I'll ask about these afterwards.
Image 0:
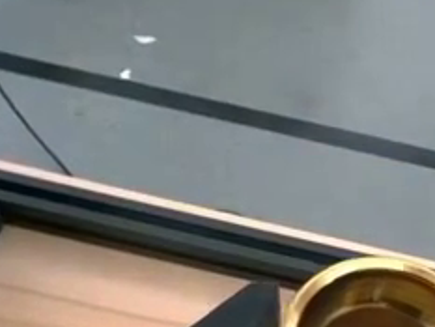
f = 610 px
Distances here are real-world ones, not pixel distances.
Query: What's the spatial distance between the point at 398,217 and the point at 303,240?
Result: 1.194 m
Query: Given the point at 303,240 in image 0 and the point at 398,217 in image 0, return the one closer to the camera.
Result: the point at 303,240 in image 0
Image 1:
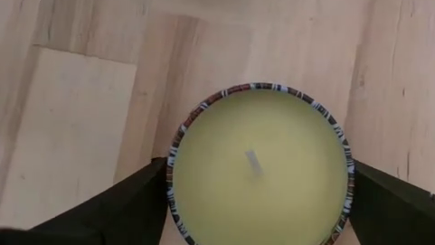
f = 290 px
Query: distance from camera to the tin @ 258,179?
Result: 0.094 m
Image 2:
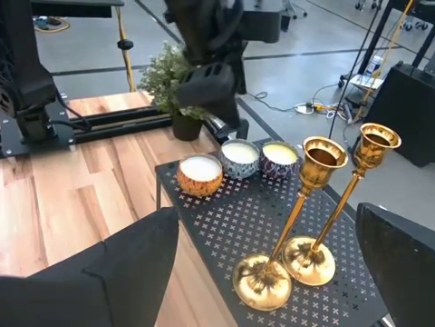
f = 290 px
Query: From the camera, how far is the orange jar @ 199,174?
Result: 0.394 m
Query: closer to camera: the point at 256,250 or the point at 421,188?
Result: the point at 256,250
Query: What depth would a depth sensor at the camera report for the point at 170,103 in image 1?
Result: 0.126 m
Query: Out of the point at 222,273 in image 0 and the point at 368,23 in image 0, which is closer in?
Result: the point at 222,273 in image 0
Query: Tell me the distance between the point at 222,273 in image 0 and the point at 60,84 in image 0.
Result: 1.477 m
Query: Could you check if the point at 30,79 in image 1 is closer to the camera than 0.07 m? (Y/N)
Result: N
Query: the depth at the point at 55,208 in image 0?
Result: 0.334 m
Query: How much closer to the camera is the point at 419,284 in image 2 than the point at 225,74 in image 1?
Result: 0.058 m
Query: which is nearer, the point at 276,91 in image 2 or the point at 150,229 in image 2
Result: the point at 150,229 in image 2
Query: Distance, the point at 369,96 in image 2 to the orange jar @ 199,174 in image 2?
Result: 2.593 m
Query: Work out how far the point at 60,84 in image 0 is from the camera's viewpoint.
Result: 1.715 m
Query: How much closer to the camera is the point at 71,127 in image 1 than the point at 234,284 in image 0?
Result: 0.190 m
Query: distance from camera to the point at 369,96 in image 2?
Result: 2.505 m
